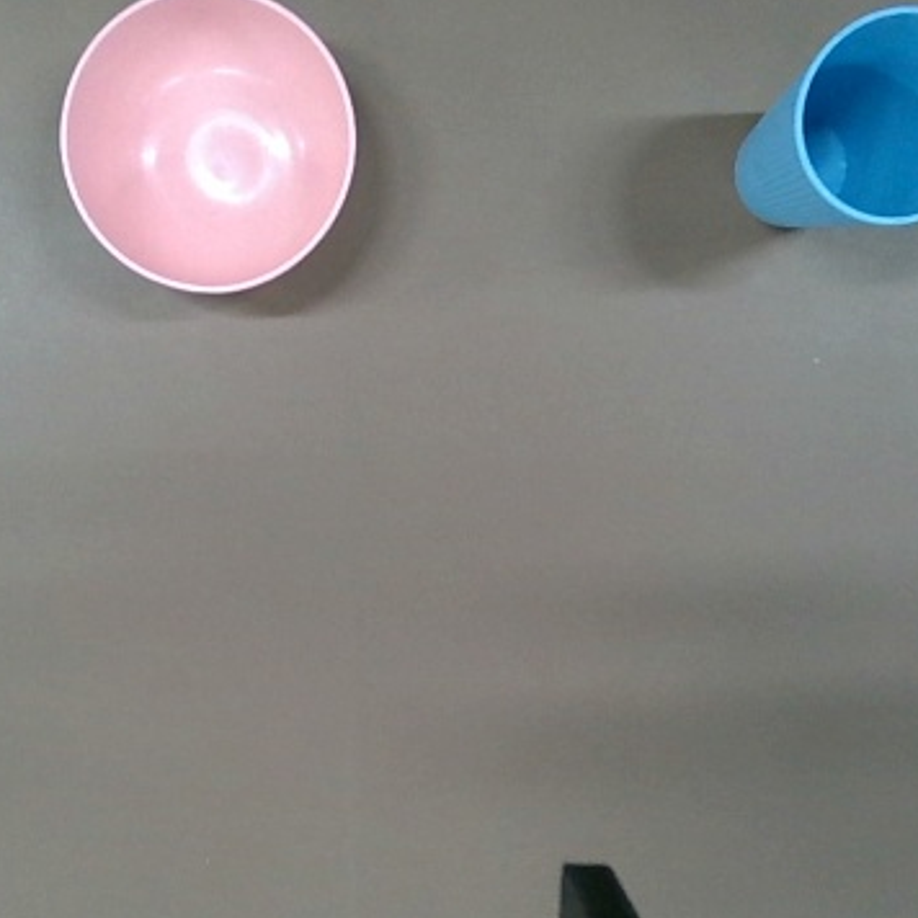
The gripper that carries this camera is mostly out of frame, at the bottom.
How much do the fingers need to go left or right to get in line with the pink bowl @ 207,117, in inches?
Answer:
left 2.0 inches
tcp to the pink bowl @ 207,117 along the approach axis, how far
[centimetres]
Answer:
approx. 35.1 centimetres
